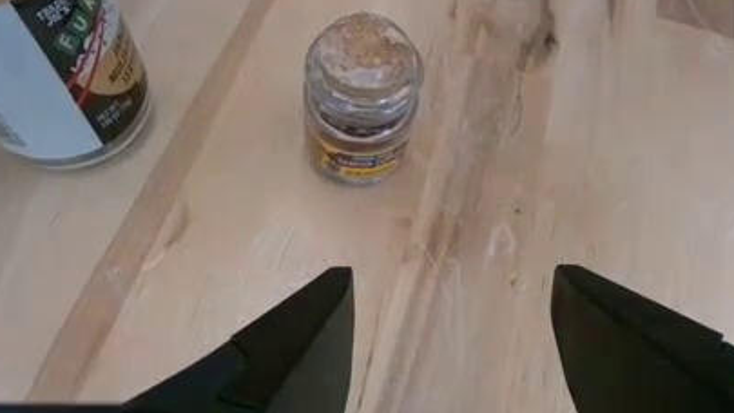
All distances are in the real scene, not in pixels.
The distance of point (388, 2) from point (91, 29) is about 14.2 centimeters.
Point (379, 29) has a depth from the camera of 19.1 centimeters.
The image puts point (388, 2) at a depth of 27.5 centimeters.
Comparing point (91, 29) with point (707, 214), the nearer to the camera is point (91, 29).
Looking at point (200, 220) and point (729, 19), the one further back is point (729, 19).
